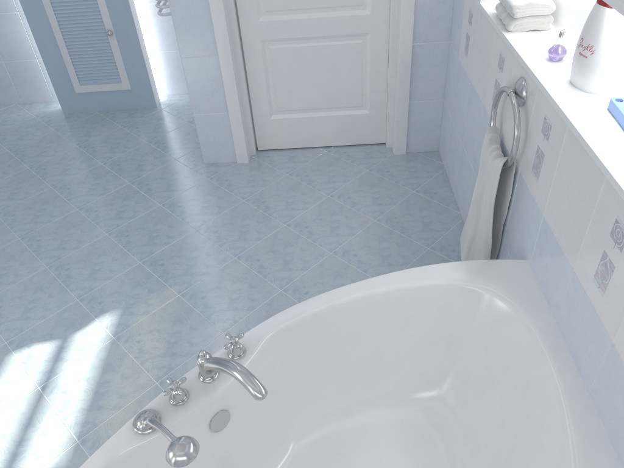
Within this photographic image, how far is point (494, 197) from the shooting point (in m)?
1.99

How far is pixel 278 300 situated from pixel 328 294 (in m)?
0.65

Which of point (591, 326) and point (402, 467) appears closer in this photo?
point (591, 326)

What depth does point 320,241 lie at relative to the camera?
2700mm

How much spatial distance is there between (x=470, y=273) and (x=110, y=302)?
1598mm

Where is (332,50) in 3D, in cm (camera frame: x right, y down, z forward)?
(11, -102, 299)

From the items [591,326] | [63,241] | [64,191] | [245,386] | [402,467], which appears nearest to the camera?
[245,386]

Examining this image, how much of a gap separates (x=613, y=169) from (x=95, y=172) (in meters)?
2.90

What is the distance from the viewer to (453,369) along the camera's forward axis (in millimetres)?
1897

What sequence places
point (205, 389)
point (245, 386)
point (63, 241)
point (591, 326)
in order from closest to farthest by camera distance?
point (245, 386) → point (591, 326) → point (205, 389) → point (63, 241)

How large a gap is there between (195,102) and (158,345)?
1.46 m

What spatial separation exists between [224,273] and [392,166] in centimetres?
122

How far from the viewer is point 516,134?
71.1 inches

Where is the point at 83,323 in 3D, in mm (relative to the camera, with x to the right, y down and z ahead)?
(-1004, 393, 2378)

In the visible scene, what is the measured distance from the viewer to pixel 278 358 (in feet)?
5.74

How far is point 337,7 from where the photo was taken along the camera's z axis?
112 inches

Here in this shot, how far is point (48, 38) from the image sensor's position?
3.63 metres

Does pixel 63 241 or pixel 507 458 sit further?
pixel 63 241

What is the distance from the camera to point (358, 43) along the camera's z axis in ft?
9.74

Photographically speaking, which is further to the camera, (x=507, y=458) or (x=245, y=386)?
(x=507, y=458)

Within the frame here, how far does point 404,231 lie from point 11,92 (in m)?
3.24

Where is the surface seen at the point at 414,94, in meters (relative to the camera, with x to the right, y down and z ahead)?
(0.58, -0.79, 3.04)

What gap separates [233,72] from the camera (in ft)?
9.63
